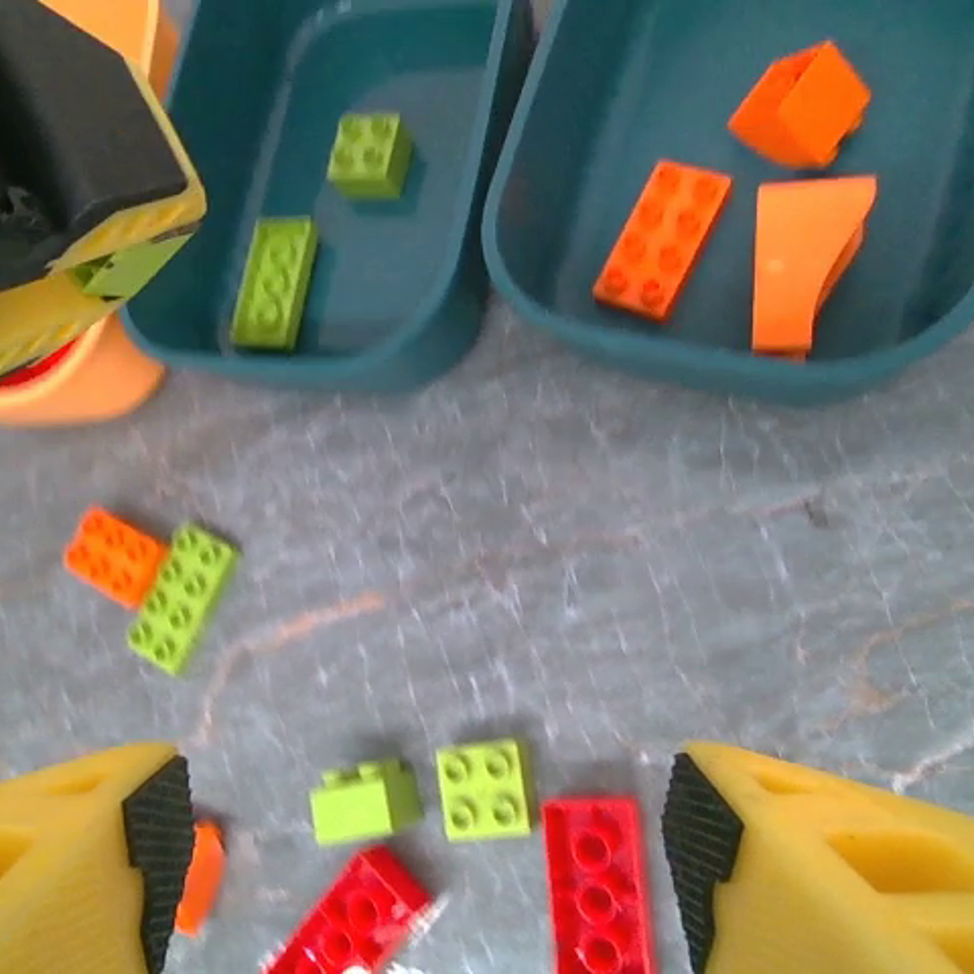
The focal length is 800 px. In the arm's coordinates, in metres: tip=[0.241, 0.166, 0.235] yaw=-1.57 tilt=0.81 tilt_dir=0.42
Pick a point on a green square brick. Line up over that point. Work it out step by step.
Green square brick: pixel (485, 782)
Going straight down, the gripper lands at: (663, 727)
Gap right in the picture ≈ -0.061 m
Gap up in the picture ≈ -0.019 m
Picture right, in the arm's axes = (cos(yaw), sin(yaw)) = (cos(-1.57), sin(-1.57)) = (0.001, -1.000)
Picture up, in the arm's axes = (-sin(yaw), cos(yaw)) = (1.000, 0.001)
Move = gap right * picture right + gap up * picture up = -0.061 * (0.001, -1.000) + (-0.019) * (1.000, 0.001) = (-0.019, 0.061) m
New position = tip + move = (0.241, 0.166) + (-0.019, 0.061) = (0.222, 0.227) m
Distance to move = sqrt((-0.019)^2 + 0.061^2) = 0.064 m
Already lined up (within 0.02 m)? 0.064 >= 0.02, so no
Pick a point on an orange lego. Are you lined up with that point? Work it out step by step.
Orange lego: pixel (652, 258)
Going straight down, the gripper lands at: (663, 727)
Gap right in the picture ≈ 0.011 m
Gap up in the picture ≈ 0.182 m
Picture right, in the arm's axes = (cos(yaw), sin(yaw)) = (cos(-1.57), sin(-1.57)) = (0.001, -1.000)
Picture up, in the arm's axes = (-sin(yaw), cos(yaw)) = (1.000, 0.001)
Move = gap right * picture right + gap up * picture up = 0.011 * (0.001, -1.000) + 0.182 * (1.000, 0.001) = (0.182, -0.011) m
New position = tip + move = (0.241, 0.166) + (0.182, -0.011) = (0.423, 0.155) m
Distance to move = sqrt(0.182^2 + (-0.011)^2) = 0.182 m
Lined up (within 0.02 m)? 0.182 >= 0.02, so no
